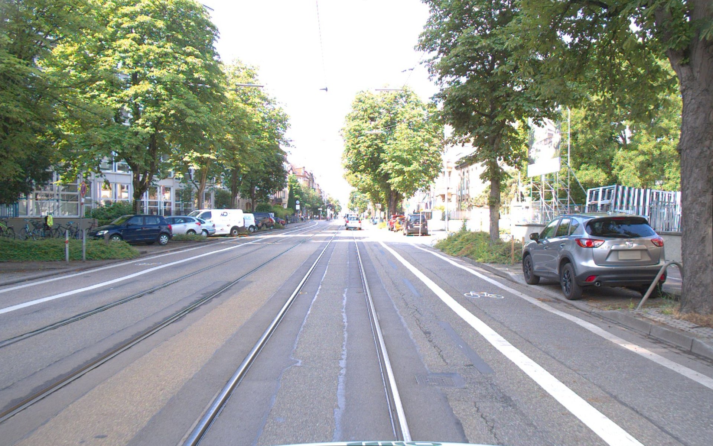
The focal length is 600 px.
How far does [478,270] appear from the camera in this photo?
776 inches

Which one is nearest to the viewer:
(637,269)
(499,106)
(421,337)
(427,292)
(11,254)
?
(421,337)

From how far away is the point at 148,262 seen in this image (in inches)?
871

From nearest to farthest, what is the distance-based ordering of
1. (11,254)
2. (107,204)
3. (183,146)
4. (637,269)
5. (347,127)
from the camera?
(637,269)
(11,254)
(183,146)
(107,204)
(347,127)

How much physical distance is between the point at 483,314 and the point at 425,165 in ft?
189

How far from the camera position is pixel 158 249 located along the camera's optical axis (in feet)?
99.9

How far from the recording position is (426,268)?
62.5 ft

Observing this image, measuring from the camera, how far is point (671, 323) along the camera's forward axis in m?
8.83

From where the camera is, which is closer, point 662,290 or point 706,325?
point 706,325

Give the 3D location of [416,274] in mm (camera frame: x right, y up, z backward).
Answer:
(1538, -1483, -17007)

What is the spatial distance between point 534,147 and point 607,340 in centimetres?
2479

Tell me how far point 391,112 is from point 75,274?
57.2 m

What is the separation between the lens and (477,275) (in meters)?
17.6

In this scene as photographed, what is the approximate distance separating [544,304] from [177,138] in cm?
3112

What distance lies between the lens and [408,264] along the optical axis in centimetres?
2050

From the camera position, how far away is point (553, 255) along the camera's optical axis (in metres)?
13.1

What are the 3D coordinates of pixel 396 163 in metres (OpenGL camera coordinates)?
(3.02, 4.79, -53.73)

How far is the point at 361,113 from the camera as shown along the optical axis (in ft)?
232

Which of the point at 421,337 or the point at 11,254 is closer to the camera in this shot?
the point at 421,337

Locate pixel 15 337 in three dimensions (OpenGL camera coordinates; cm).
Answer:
(-455, -147, -786)

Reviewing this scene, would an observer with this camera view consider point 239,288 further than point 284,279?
No

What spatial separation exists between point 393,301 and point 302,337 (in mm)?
3962

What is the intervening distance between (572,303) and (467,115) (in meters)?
12.1
